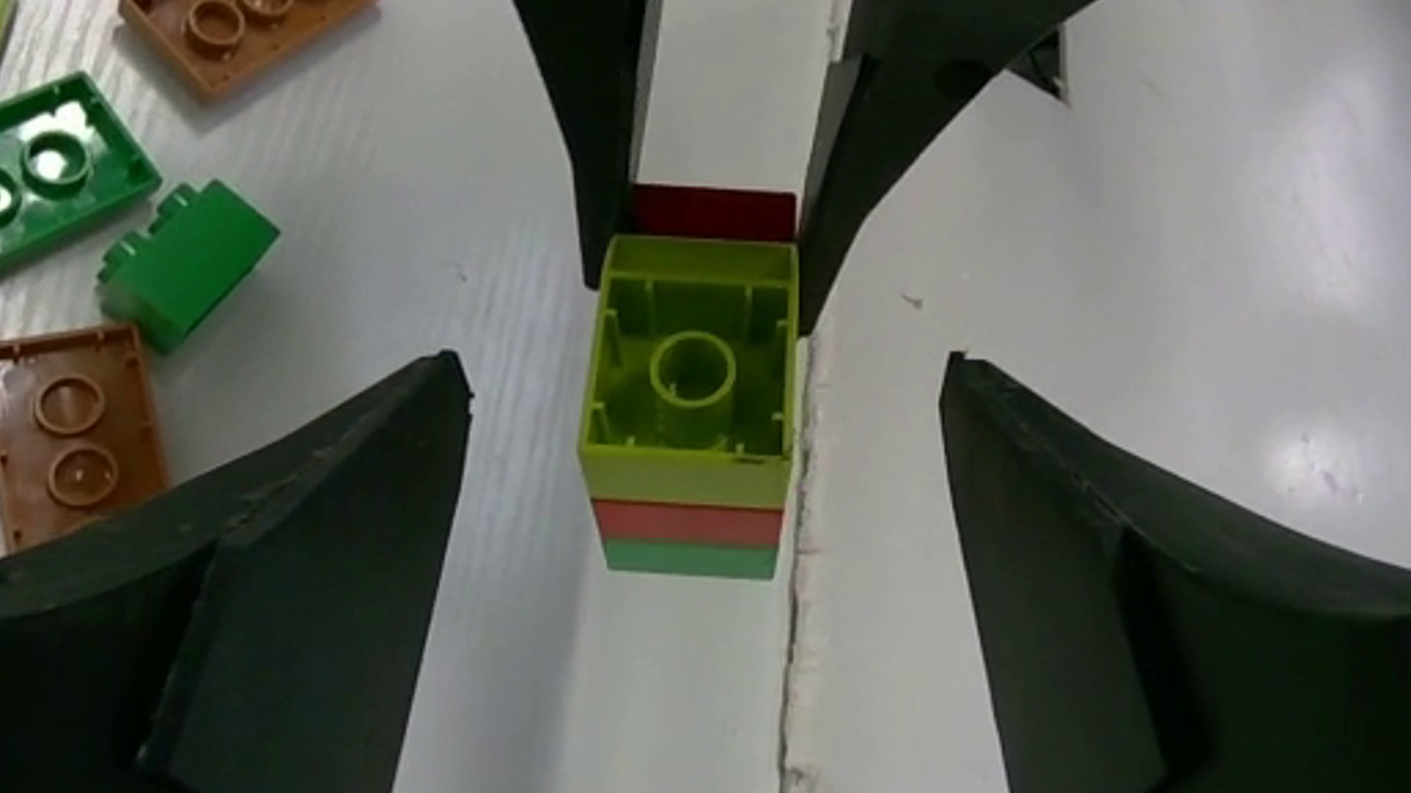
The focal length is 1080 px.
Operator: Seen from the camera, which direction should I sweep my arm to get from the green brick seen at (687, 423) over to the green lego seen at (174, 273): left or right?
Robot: left
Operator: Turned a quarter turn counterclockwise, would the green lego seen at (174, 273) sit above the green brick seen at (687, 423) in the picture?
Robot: no
